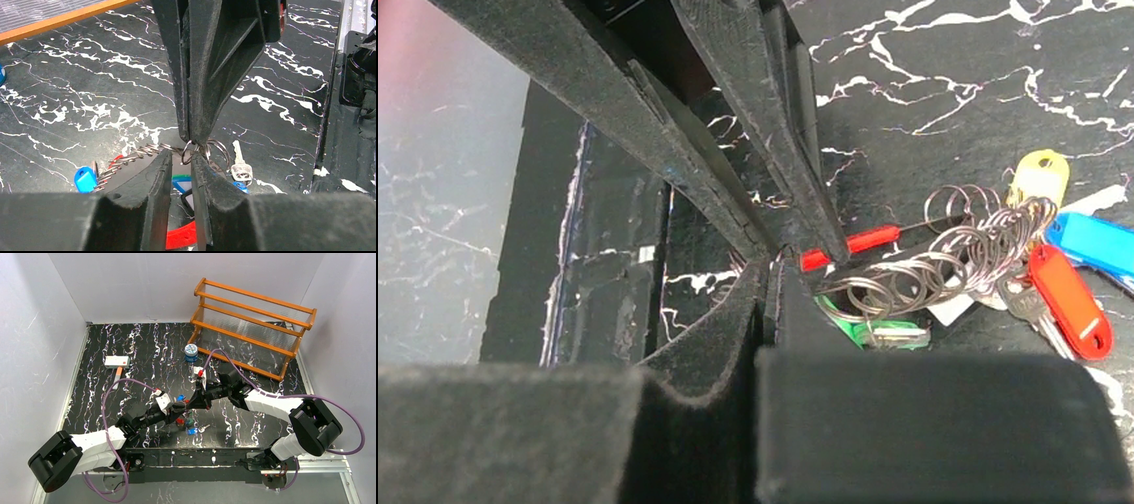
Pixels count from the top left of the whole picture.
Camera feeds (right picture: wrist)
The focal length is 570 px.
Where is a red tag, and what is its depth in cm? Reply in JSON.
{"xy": [1070, 307], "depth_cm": 22.0}
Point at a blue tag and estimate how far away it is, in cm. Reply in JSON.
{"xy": [1110, 250], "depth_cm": 22.1}
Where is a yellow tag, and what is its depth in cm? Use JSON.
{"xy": [1038, 176], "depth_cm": 24.4}
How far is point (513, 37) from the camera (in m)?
0.124
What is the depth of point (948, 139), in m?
0.282
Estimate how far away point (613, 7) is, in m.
0.146
